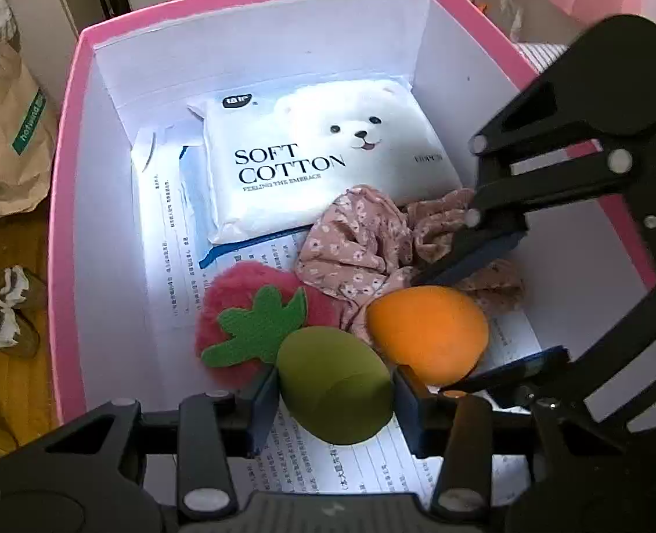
the pink box at (64, 194) to the olive-green egg-shaped sponge at (334, 380) dist: 0.117 m.
range the red strawberry plush at (244, 310) to the surface at (515, 161): 0.127 m.
the orange sponge at (427, 334)–the surface at (415, 385) distance: 0.029 m.
depth excess of the red strawberry plush at (244, 310) over the olive-green egg-shaped sponge at (334, 380): 0.044 m.
direct distance the surface at (414, 190)–the surface at (13, 422): 1.066 m.
sensor-to-pink box at (64, 194) distance: 0.135 m.
the surface at (182, 306) depth estimate: 0.225 m.
depth to the orange sponge at (427, 334): 0.157 m.
